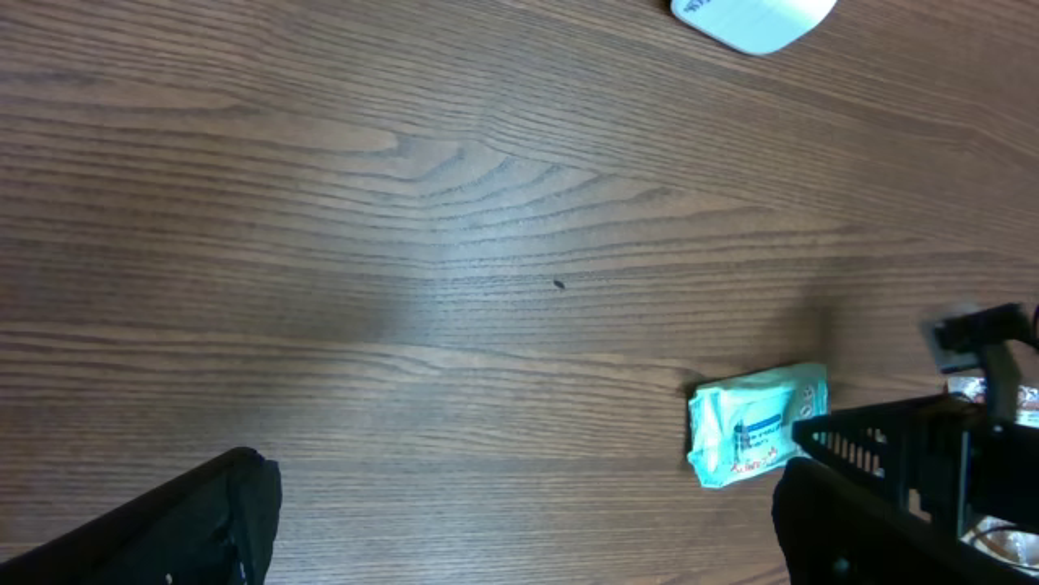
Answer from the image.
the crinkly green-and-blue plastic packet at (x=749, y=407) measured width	74 millimeters.
